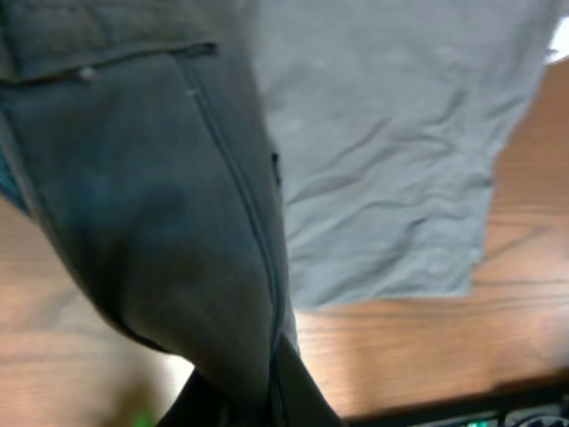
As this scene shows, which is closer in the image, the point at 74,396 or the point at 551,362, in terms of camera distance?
the point at 74,396

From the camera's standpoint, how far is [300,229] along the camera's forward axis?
0.344m

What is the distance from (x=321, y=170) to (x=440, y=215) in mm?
131

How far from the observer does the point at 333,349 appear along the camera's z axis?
39.2cm

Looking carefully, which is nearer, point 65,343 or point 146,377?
point 65,343

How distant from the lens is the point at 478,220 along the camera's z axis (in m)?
0.393

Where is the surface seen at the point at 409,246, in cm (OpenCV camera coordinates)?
(11.9, 3.1, 38.0)

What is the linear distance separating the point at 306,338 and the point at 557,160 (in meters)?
0.301

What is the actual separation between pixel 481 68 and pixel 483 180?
0.335ft

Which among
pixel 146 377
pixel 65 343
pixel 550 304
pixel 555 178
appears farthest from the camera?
pixel 550 304

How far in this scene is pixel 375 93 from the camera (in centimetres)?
32.5

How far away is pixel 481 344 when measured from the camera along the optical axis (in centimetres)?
44.3

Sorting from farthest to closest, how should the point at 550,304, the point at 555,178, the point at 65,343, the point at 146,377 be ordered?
the point at 550,304
the point at 555,178
the point at 146,377
the point at 65,343

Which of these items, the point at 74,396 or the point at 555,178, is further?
the point at 555,178

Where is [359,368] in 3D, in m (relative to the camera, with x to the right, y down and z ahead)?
(0.077, 0.161, 0.406)

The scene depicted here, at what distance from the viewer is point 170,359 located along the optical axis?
346mm

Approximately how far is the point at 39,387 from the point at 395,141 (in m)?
0.380

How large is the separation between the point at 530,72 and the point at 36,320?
0.481 metres

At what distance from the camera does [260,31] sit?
28.9 cm

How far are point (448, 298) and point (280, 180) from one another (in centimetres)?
22.6

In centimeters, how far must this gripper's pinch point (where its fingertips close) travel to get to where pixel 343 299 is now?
29.4

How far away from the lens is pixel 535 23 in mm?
348

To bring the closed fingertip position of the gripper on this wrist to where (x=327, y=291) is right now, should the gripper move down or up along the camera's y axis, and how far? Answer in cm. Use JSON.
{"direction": "down", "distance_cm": 4.0}

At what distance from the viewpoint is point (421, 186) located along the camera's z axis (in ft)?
1.192

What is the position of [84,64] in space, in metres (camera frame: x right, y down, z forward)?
(-0.133, -0.099, 0.244)

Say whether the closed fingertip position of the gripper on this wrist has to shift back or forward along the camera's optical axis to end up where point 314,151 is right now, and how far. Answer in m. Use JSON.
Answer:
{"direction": "forward", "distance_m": 0.231}

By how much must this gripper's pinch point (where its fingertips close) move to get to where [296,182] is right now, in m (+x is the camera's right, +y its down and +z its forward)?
(0.019, -0.061, 0.234)
